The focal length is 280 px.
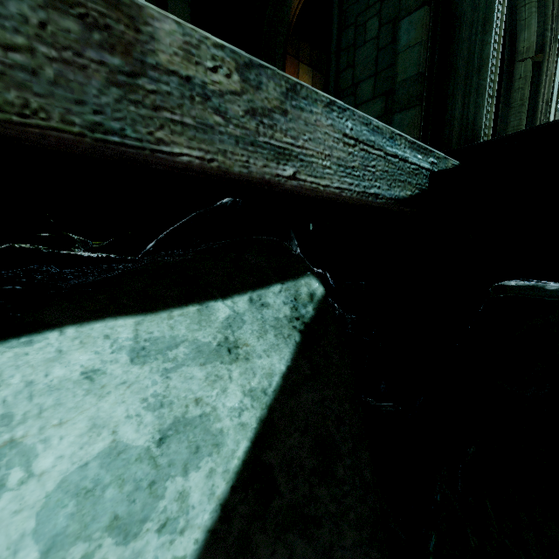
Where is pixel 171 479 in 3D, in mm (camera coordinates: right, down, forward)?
(-405, 750, 1050)

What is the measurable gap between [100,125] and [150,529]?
1456 millimetres

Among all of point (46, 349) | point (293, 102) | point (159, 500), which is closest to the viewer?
point (159, 500)

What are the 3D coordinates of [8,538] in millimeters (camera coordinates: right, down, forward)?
(-778, 743, 802)

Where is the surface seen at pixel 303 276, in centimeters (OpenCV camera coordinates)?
(17, -2, 202)

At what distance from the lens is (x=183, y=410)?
122 centimetres

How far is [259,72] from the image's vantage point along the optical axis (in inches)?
56.7

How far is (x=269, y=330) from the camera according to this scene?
167 cm

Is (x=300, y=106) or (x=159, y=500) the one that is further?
(x=300, y=106)

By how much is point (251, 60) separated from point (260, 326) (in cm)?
140

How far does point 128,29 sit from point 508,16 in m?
9.06

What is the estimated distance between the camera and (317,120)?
67.3 inches

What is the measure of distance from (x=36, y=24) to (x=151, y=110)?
0.39m

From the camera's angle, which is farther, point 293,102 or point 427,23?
point 427,23

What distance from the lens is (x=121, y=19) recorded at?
1.07 m

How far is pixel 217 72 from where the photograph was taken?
131 cm

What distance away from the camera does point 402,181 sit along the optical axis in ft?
7.69

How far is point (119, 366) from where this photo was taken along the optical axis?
4.02 ft

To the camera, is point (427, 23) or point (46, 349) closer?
point (46, 349)

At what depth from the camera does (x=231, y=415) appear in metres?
1.29

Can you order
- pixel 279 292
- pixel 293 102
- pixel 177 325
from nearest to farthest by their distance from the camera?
pixel 177 325, pixel 293 102, pixel 279 292

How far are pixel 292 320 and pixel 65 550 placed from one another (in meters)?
1.30

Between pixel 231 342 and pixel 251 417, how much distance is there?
395 mm
